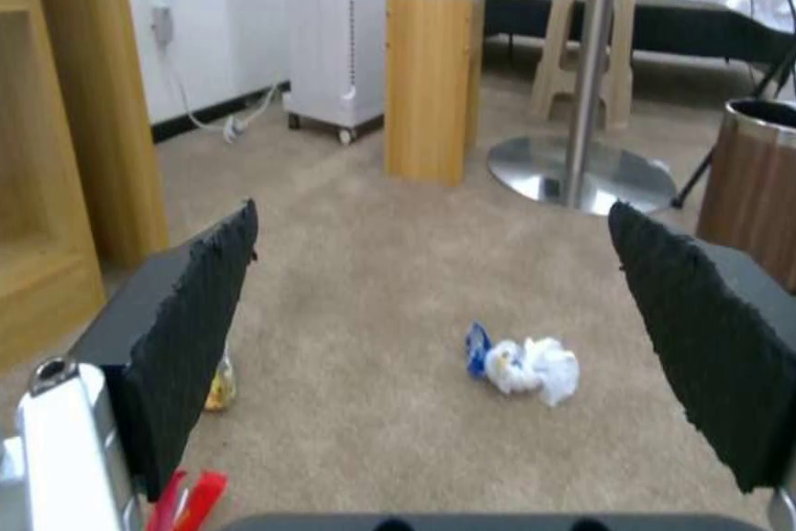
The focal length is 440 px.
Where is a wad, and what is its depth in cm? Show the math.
Location: (527, 362)
Endpoints: (467, 349), (579, 379)
Size in pixels = √((579 - 467)² + (379 - 349)²) = 116 px
True size ≈ 17.7 cm
Distance = focal length · true size / size in pixels = 440 · 17.7 / 116 = 67.1 cm
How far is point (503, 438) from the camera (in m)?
0.64
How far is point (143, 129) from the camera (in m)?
0.82
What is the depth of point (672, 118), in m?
2.00
